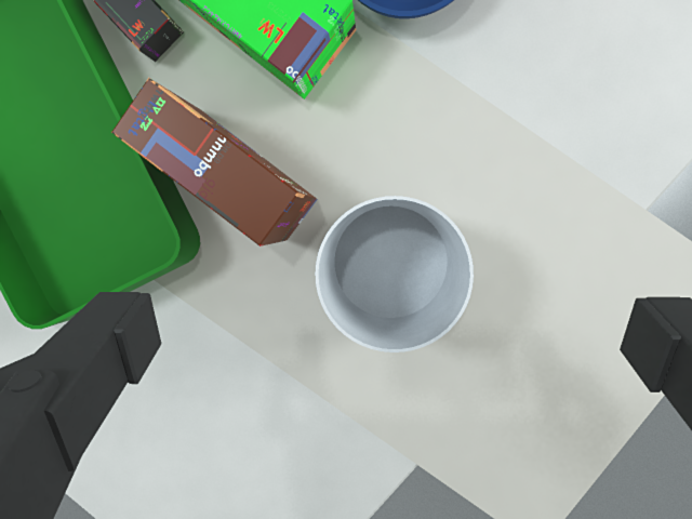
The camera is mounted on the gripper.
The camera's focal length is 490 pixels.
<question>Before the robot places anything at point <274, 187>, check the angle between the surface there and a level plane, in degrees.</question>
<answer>0</answer>
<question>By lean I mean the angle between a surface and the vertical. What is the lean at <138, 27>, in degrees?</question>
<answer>90</answer>
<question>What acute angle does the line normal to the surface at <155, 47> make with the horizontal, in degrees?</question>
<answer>0</answer>
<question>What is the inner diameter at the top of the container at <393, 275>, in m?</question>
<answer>0.07</answer>
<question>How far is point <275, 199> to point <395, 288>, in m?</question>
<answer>0.10</answer>
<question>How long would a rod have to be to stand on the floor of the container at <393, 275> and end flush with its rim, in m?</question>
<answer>0.07</answer>
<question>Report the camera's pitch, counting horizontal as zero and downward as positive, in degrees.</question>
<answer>84</answer>
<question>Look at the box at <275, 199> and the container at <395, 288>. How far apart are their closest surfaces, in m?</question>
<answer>0.02</answer>
